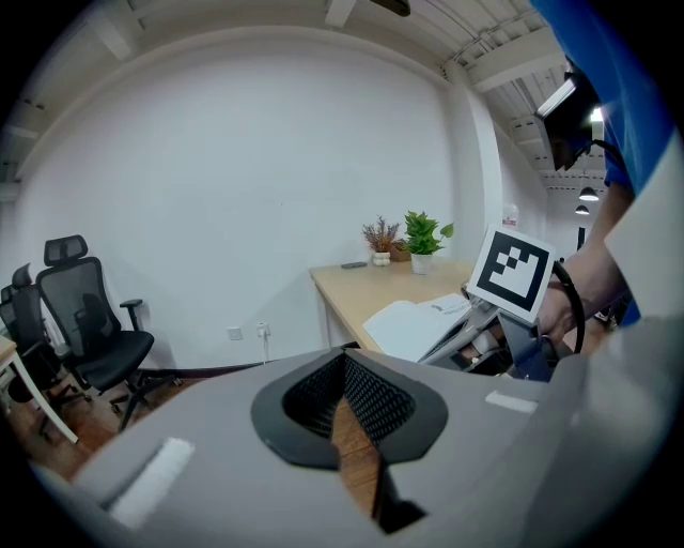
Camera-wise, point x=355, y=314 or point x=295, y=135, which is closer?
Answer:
Point x=355, y=314 is nearer.
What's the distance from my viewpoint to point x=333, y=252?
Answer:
Looks like 1022 mm.
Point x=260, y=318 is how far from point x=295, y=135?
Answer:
Straight line: 1161 mm.
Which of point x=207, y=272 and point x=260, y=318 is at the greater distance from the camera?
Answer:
Looks like point x=260, y=318.
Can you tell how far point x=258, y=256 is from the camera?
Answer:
Roughly 875 mm from the viewpoint.
